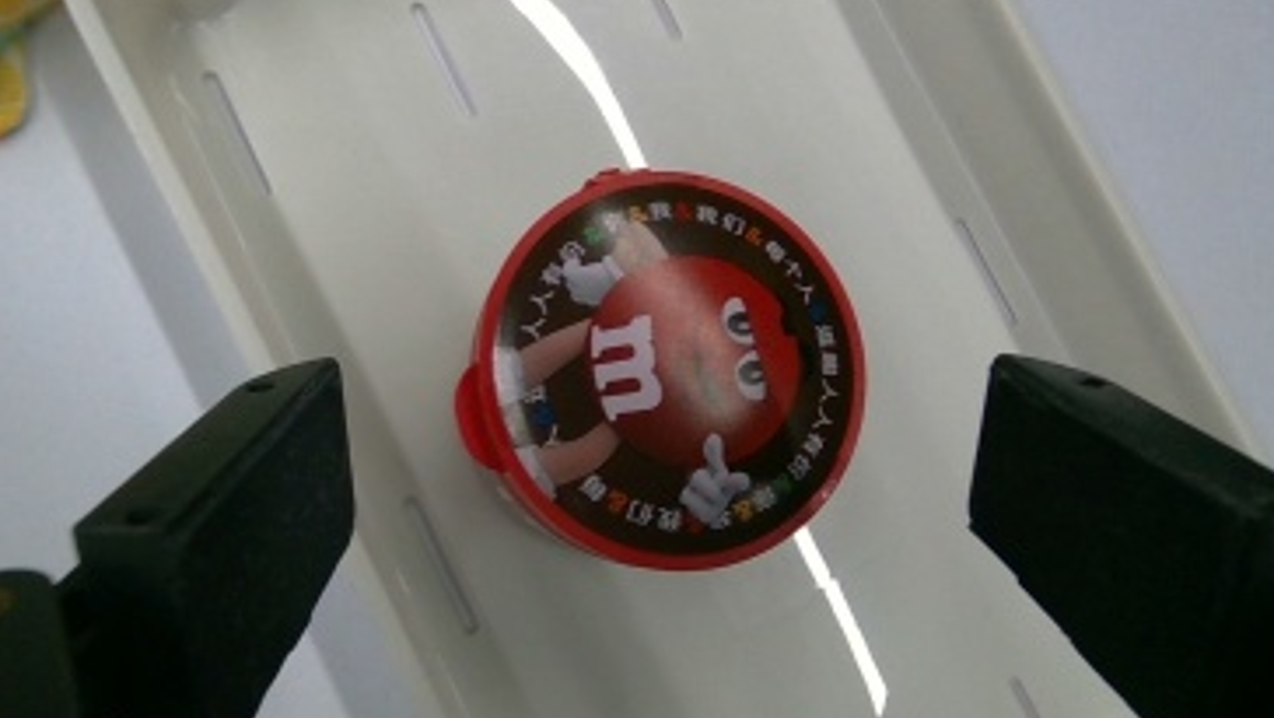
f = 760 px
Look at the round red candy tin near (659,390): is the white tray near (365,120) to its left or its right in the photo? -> left
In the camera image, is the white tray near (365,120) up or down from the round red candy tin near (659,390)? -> up
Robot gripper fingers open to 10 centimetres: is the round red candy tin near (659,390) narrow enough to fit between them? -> yes
